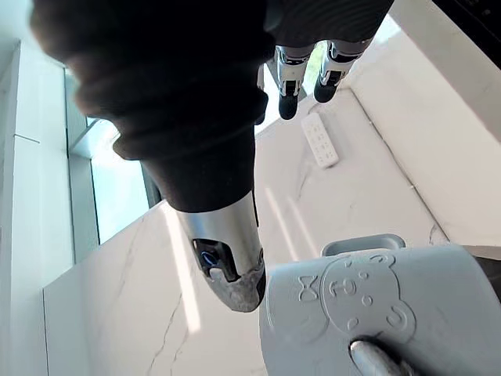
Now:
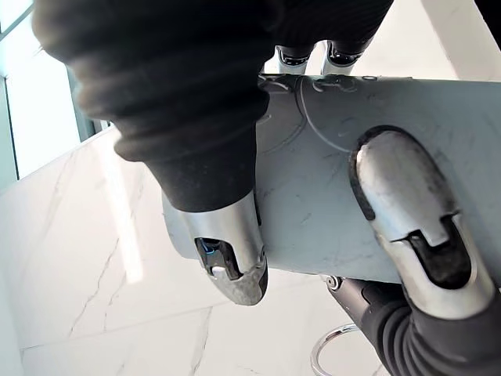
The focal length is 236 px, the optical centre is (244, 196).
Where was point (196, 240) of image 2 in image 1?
on the gripper
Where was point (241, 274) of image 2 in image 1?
on the gripper
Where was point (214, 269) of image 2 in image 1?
on the gripper
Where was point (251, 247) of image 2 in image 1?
on the gripper
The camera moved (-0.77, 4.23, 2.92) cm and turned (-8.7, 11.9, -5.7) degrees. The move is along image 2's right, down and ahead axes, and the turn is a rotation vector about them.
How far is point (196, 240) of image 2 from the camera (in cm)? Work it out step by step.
Match in image 1: it moves with the camera, so can't triangulate
Depth ≈ 7.0 cm
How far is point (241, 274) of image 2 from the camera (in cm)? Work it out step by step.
Match in image 1: it moves with the camera, so can't triangulate
Depth ≈ 7.4 cm
